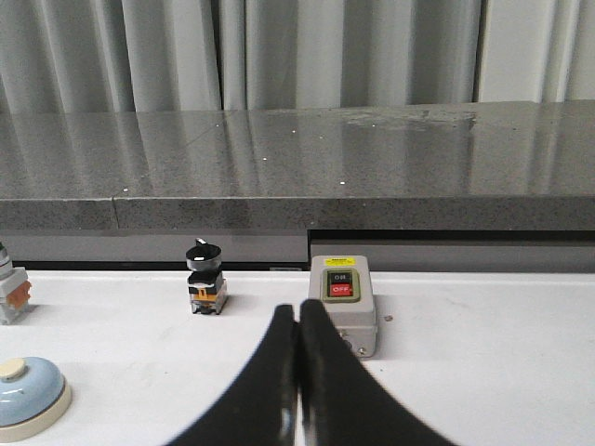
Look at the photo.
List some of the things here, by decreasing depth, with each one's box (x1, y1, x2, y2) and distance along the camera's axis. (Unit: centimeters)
1. gray curtain: [0, 0, 481, 113]; 109.8 cm
2. blue round object: [0, 357, 64, 426]; 33.2 cm

